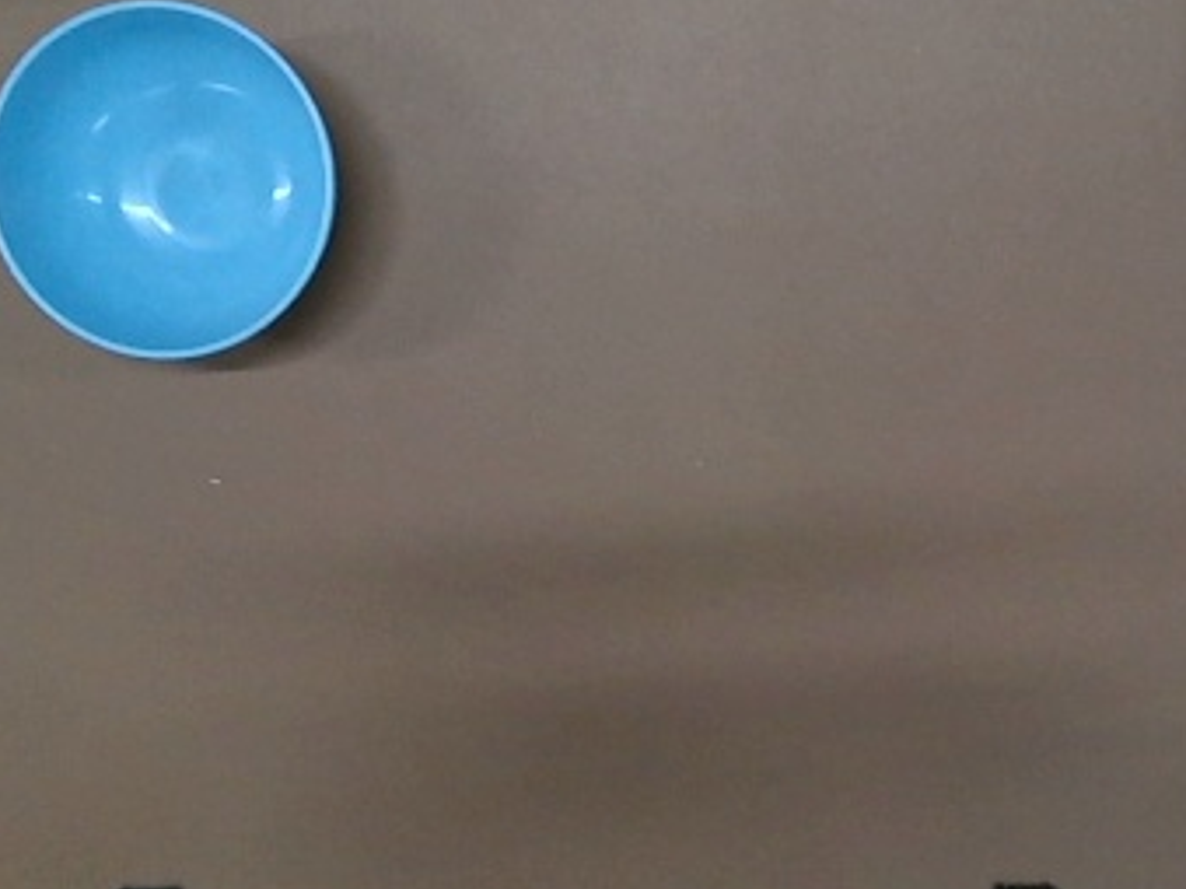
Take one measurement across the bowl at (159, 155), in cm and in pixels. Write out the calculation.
Real span ≈ 13.5 cm
Edge pixels: (159, 1), (159, 358)
Apparent span = 358 - 1 = 357 px
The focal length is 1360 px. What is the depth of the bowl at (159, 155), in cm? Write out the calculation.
Distance from the camera = focal length · real span / apparent span = 1360 · 13.5 / 357 = 51.4 cm
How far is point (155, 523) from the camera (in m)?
0.57
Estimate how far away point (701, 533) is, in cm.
57.1
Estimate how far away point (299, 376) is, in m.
0.57
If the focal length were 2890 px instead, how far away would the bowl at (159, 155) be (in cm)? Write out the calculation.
Distance from the camera = focal length · real span / apparent span = 2890 · 13.5 / 357 = 109.3 cm
